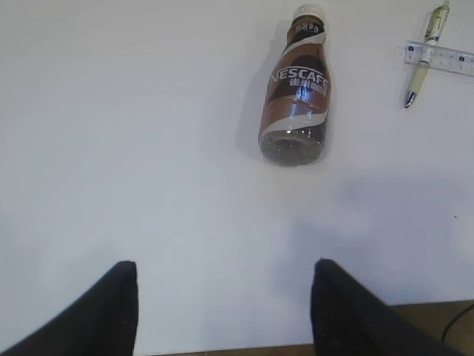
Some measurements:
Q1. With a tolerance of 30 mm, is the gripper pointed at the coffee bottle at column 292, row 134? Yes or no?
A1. no

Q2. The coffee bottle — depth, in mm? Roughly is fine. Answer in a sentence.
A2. The camera is 330 mm from the coffee bottle.

